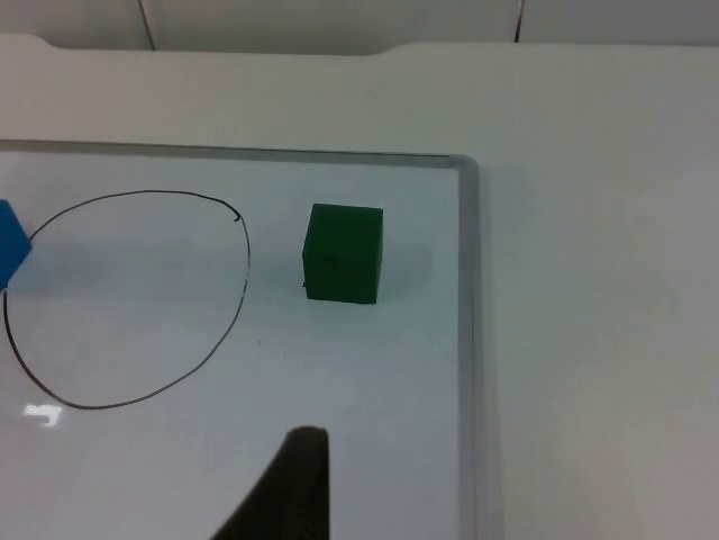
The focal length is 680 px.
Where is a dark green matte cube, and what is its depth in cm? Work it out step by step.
Pixel: (343, 242)
Edge pixels: (338, 300), (346, 206)
Size in pixels = sqrt((346 - 338)^2 + (300 - 206)^2) = 94 px
True size: about 6.6 cm
Distance = focal length * true size / size in pixels = 680 * 6.6 / 94 = 47.7 cm
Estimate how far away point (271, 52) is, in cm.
77.0
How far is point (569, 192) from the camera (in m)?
0.56
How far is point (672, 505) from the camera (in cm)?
38.6
